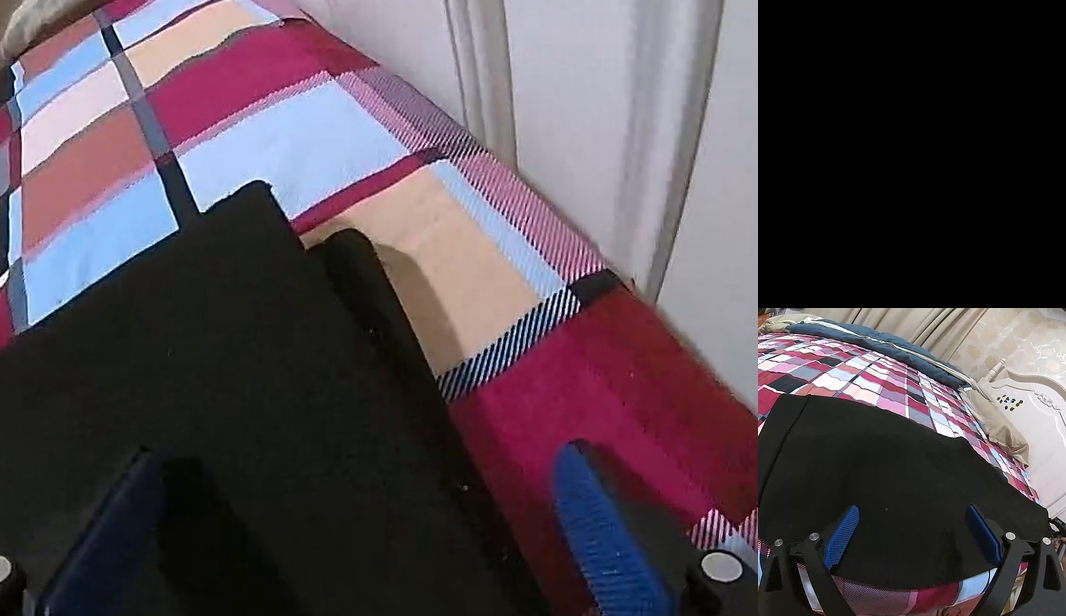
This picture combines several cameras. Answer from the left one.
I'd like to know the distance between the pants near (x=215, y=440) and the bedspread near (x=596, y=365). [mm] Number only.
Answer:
83
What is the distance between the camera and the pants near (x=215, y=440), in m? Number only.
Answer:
0.117
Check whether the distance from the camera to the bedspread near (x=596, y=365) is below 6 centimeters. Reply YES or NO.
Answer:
NO
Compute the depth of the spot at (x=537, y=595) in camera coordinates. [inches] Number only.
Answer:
3.7
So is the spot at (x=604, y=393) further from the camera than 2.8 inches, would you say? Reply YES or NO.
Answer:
YES
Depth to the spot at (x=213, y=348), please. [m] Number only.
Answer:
0.129
